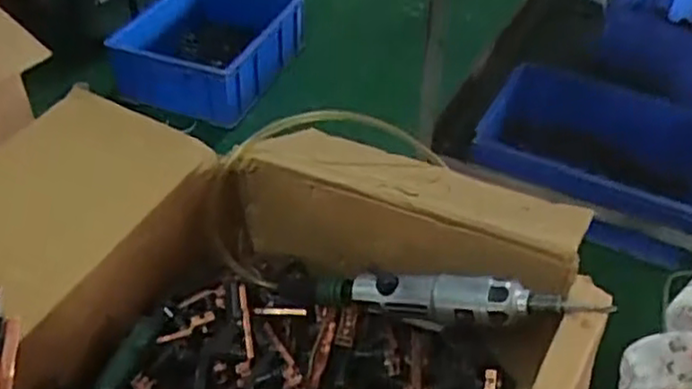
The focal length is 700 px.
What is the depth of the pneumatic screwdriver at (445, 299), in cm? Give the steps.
Edges: (277, 291), (616, 306)
Real span parallel to the image plane ≈ 28.6 cm
Apparent span = sqrt((616 - 277)^2 + (306 - 291)^2) = 339 px
Distance = focal length * real span / apparent span = 700 * 28.6 / 339 = 59.1 cm
